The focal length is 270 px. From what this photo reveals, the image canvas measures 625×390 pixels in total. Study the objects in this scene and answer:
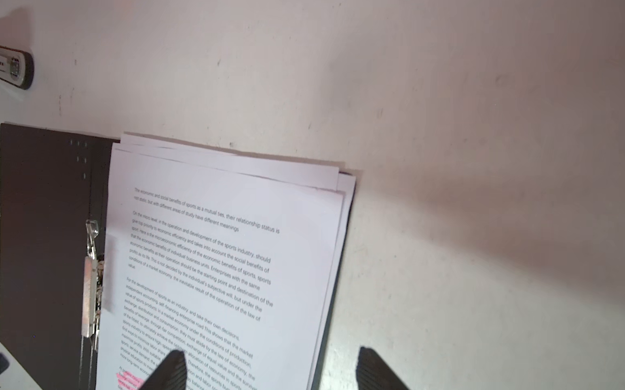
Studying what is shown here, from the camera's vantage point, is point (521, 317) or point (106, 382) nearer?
point (521, 317)

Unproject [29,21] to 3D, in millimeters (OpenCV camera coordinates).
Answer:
(-350, -203, 293)

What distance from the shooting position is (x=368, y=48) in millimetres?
155

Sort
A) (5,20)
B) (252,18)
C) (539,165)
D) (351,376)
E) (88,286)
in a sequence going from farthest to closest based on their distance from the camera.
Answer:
1. (5,20)
2. (88,286)
3. (252,18)
4. (351,376)
5. (539,165)

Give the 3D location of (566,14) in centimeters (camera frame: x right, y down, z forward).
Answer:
(9.9, -6.7, 13.0)

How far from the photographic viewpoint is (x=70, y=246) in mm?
260

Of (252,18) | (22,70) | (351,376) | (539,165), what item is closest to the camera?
(539,165)

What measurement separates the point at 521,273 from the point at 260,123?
153 mm

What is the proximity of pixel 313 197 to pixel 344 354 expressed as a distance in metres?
0.087

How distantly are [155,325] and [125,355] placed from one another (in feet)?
0.183

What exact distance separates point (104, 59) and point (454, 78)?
0.290m

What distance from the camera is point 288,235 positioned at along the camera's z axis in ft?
0.558

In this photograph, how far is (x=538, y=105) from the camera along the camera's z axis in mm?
132

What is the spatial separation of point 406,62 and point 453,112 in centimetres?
3.3

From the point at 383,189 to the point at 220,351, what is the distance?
15.7 cm

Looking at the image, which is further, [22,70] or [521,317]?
[22,70]

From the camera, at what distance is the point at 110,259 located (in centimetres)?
23.3

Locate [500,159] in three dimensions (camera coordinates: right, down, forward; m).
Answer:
(0.081, -0.014, 0.136)

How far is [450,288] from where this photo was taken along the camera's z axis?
14.1 cm

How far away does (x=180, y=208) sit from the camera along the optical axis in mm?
202

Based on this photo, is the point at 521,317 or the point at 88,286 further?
the point at 88,286

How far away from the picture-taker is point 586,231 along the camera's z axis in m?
0.127

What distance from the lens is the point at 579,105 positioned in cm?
12.8
